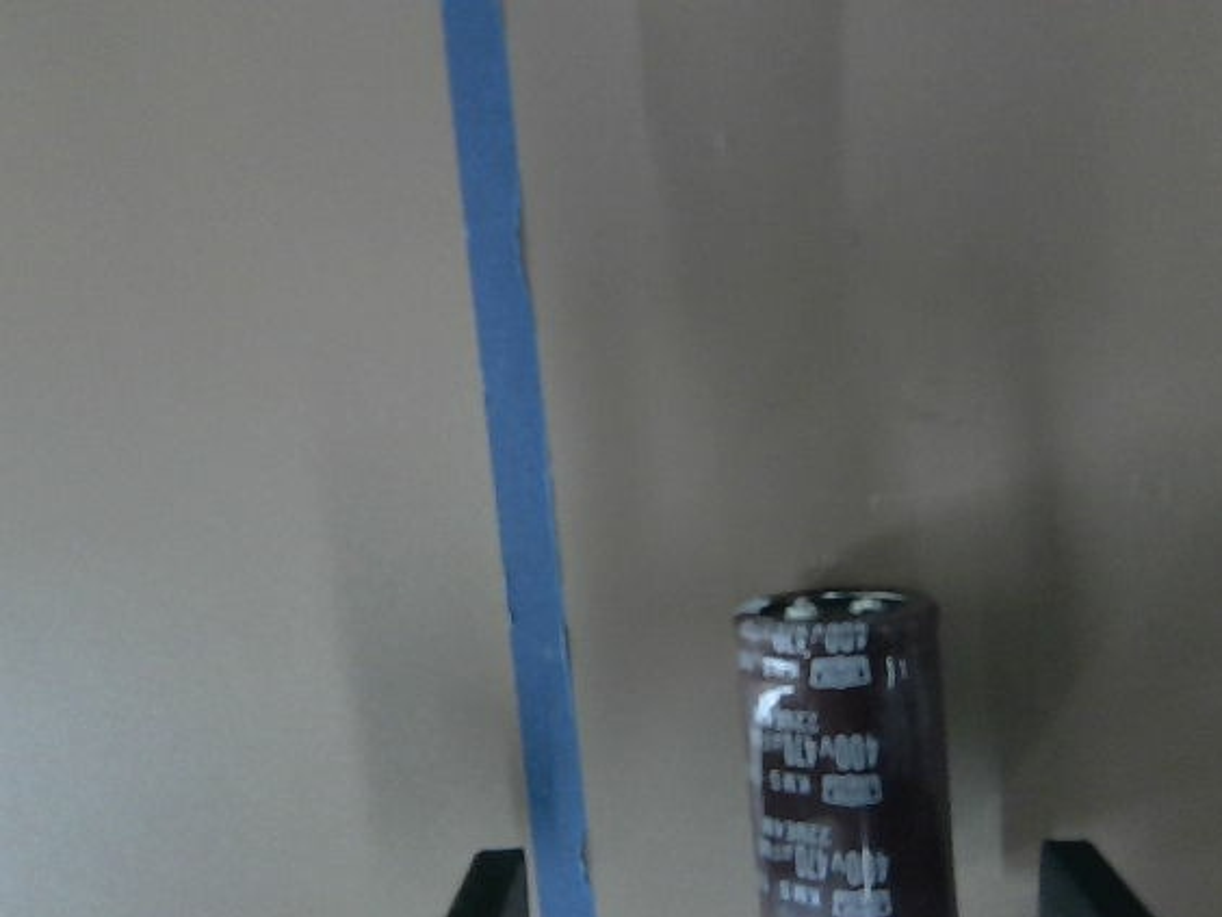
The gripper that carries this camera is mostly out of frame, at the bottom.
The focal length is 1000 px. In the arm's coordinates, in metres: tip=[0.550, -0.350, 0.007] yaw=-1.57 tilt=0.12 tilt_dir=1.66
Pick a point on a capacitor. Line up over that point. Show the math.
Capacitor: at (846, 779)
Going straight down, the gripper lands at: (776, 883)
Gap right in the image ≈ 0.010 m
Gap up in the image ≈ 0.025 m
Image right, in the arm's axes = (cos(yaw), sin(yaw)) = (cos(-1.57), sin(-1.57)) = (0.001, -1.000)
Image up, in the arm's axes = (-sin(yaw), cos(yaw)) = (1.000, 0.001)
Move = gap right × image right + gap up × image up = 0.010 × (0.001, -1.000) + 0.025 × (1.000, 0.001) = (0.025, -0.010) m
Goal = tip + move = (0.550, -0.350) + (0.025, -0.010) = (0.575, -0.360) m
Distance to move = √(0.025² + (-0.010)²) = 0.027 m
Lined up already (within 0.02 m)? 0.027 ≥ 0.02, so no
